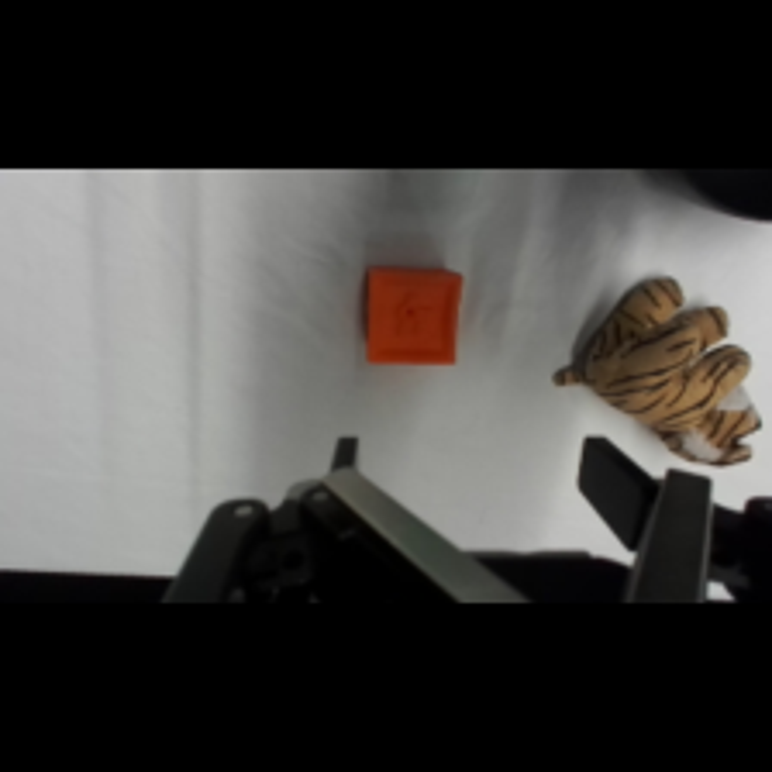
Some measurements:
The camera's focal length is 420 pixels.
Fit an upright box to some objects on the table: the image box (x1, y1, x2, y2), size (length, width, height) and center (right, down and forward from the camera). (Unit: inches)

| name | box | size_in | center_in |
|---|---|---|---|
| tiger plush toy | [555, 279, 762, 465] | [4.8, 3.8, 2.9] | [8.2, -0.3, 11.3] |

